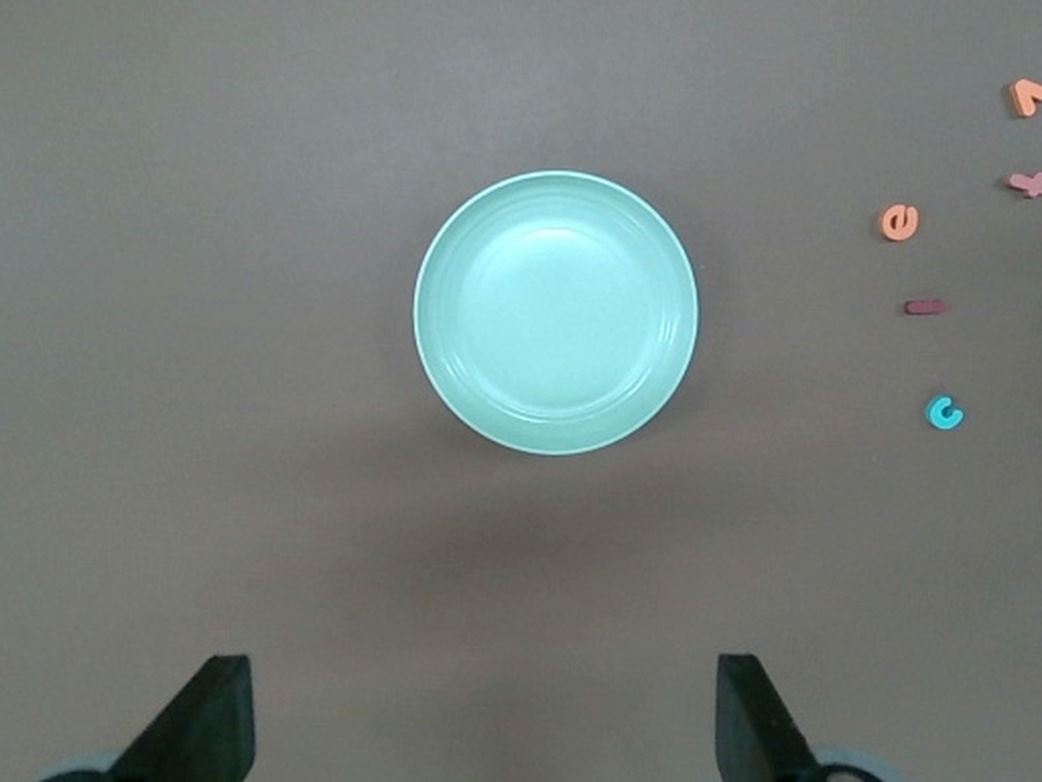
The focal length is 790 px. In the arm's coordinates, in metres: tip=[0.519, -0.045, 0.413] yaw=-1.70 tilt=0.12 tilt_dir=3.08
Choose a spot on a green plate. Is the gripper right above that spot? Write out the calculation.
Green plate: pixel (555, 303)
Spot straight below the gripper: (517, 342)
Offset right in the image ≈ 0.028 m
Offset up in the image ≈ 0.028 m
Image right, in the arm's axes = (cos(yaw), sin(yaw)) = (cos(-1.70), sin(-1.70)) = (-0.129, -0.992)
Image up, in the arm's axes = (-sin(yaw), cos(yaw)) = (0.992, -0.129)
Move = offset right * image right + offset up * image up = 0.028 * (-0.129, -0.992) + 0.028 * (0.992, -0.129) = (0.024, -0.031) m
New position = tip + move = (0.519, -0.045) + (0.024, -0.031) = (0.543, -0.076) m
Distance to move = sqrt(0.024^2 + (-0.031)^2) = 0.039 m
Lined up (within 0.02 m)? 0.039 >= 0.02, so no
